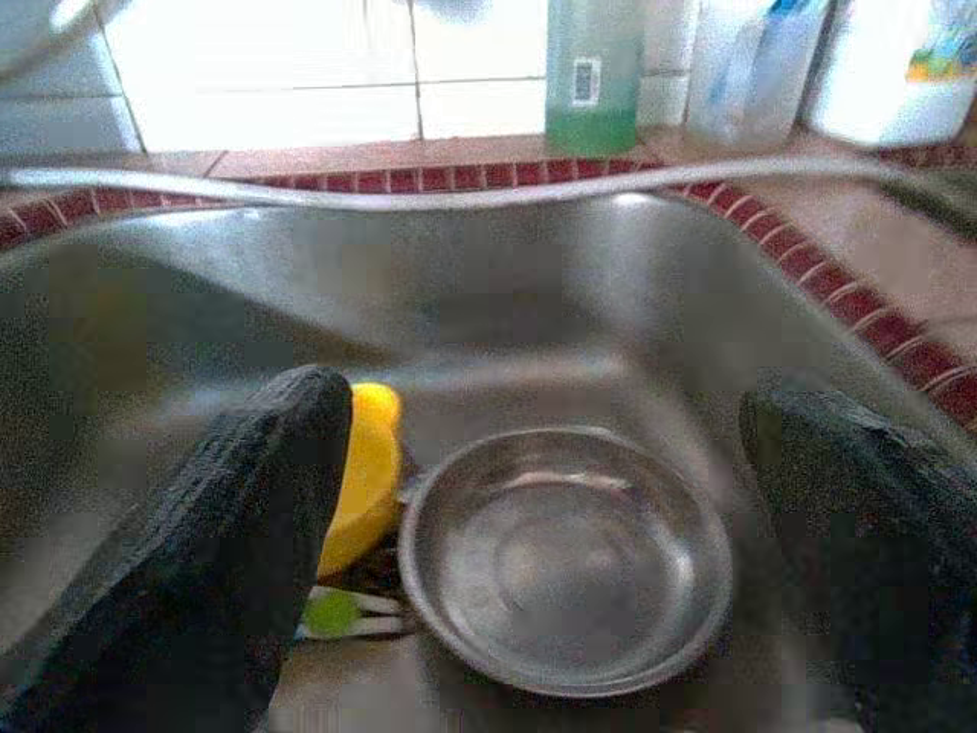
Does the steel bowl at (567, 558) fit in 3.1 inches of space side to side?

no

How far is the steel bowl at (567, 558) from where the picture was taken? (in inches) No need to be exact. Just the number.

12

